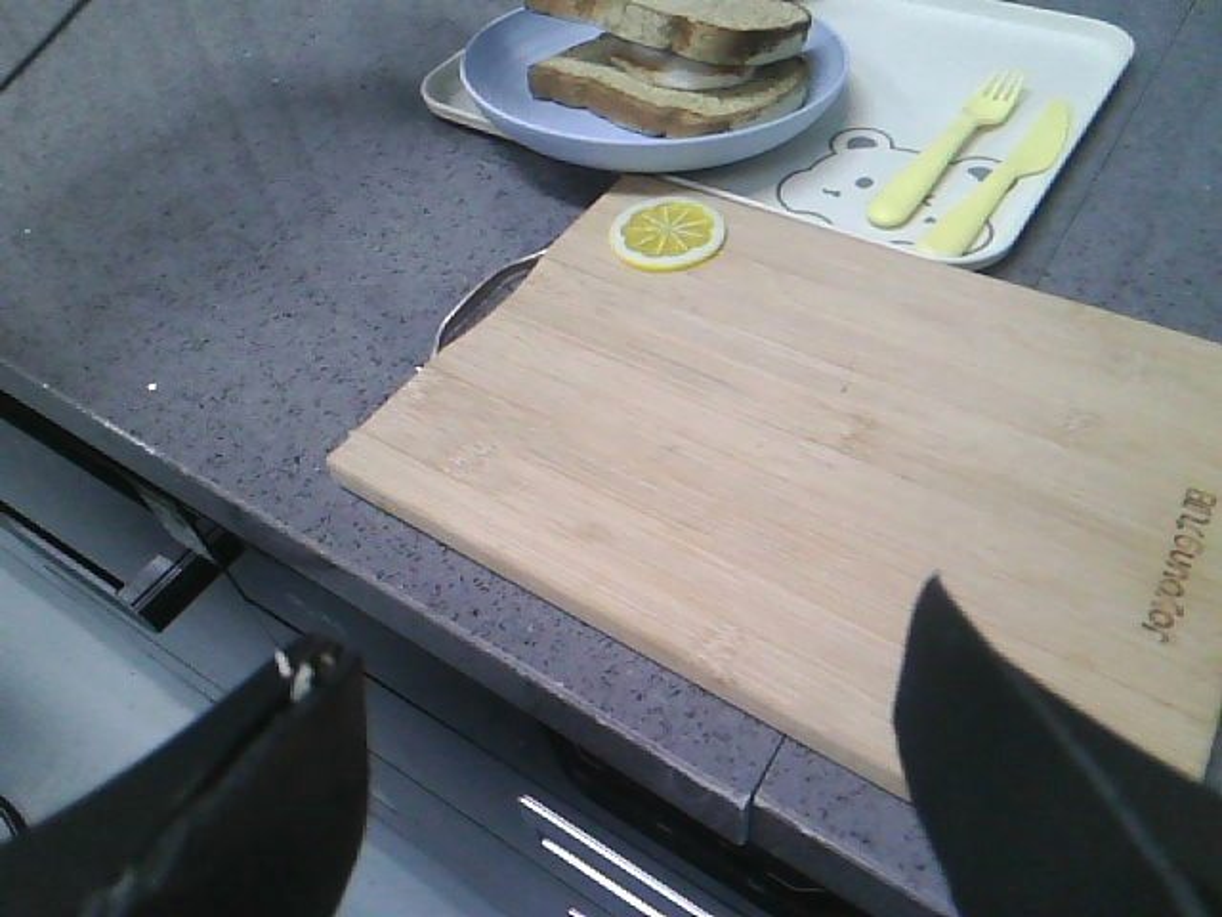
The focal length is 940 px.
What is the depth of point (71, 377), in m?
0.469
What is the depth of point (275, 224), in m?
0.541
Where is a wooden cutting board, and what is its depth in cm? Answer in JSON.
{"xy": [728, 457], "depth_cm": 38.0}
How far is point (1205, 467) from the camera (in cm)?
35.6
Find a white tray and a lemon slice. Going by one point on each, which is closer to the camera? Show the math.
White tray: pixel (919, 52), depth ≈ 59.9 cm
Lemon slice: pixel (663, 234), depth ≈ 47.3 cm
Depths: 47.3 < 59.9
Answer: lemon slice
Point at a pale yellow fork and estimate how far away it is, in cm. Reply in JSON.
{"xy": [990, 104], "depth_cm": 54.2}
